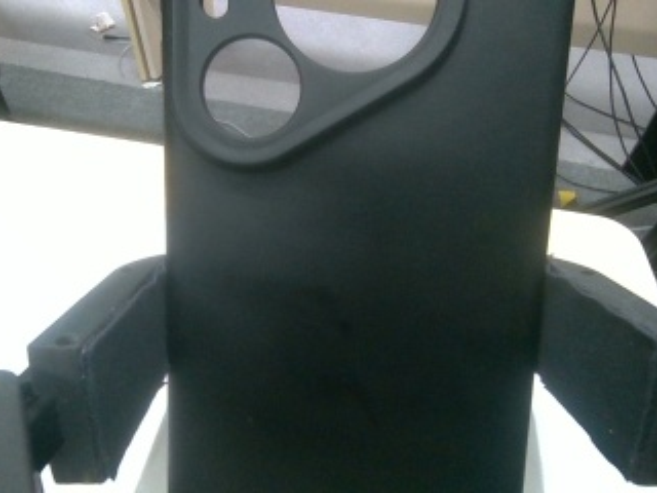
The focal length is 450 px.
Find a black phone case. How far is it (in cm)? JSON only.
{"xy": [360, 220], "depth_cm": 8.1}
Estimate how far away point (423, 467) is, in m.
0.088
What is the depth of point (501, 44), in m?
0.077
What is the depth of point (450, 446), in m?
0.087
